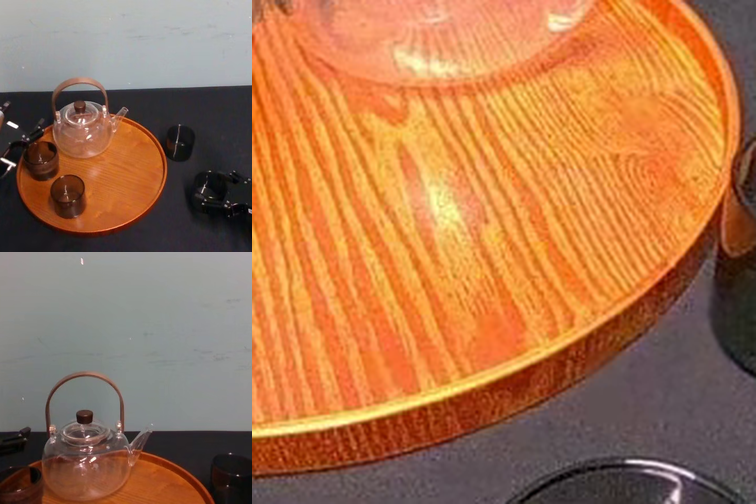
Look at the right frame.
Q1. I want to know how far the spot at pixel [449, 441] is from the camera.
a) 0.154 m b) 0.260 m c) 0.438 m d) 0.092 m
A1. b

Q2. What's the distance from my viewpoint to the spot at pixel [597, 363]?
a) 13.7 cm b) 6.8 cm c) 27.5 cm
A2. c

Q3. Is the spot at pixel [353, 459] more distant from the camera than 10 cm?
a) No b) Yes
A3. b

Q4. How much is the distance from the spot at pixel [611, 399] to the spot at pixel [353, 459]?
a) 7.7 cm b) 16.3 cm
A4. a

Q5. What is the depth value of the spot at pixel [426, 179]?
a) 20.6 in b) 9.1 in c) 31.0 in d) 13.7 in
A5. d

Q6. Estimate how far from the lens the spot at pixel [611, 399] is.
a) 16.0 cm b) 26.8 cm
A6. b

